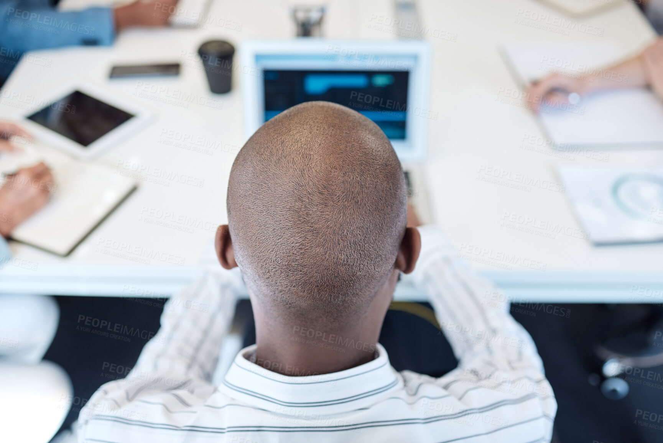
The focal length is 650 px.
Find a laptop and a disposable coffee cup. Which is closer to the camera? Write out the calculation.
Laptop: at (349, 86), depth ~ 104.6 cm
Disposable coffee cup: at (217, 64), depth ~ 115.5 cm
Compare the depths: 104.6 < 115.5
Closer to the camera: laptop
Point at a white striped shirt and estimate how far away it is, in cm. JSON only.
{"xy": [333, 398], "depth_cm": 70.8}
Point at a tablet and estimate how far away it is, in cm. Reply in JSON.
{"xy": [85, 120], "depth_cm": 111.7}
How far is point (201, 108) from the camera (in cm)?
117.6
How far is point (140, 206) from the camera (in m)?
0.991
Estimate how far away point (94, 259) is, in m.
0.924
